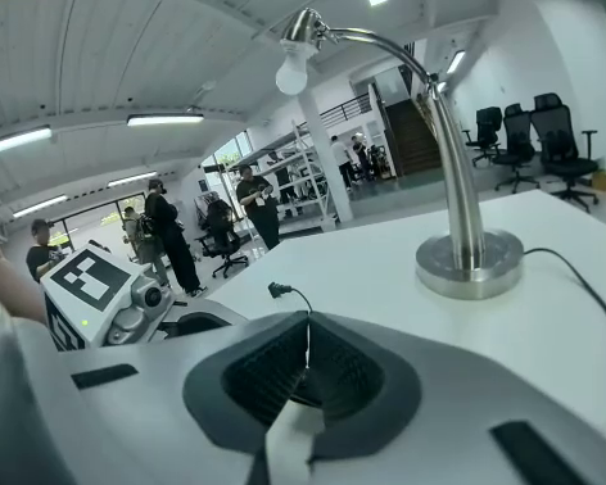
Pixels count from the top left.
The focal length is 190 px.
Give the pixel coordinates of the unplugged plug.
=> (x=277, y=291)
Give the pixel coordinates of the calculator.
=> I don't see any calculator in this image.
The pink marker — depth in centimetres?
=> I don't see a pink marker.
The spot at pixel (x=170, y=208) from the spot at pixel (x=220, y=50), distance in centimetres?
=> 208.4 centimetres.
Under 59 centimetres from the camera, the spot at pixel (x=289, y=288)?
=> Yes.
